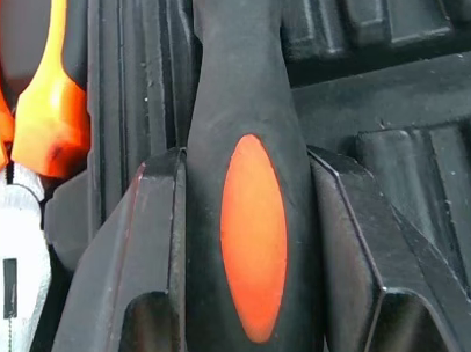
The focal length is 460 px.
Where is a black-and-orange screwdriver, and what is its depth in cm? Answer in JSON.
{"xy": [250, 195], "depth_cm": 7.7}
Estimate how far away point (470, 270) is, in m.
0.09
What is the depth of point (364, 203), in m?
0.07
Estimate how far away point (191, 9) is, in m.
0.12
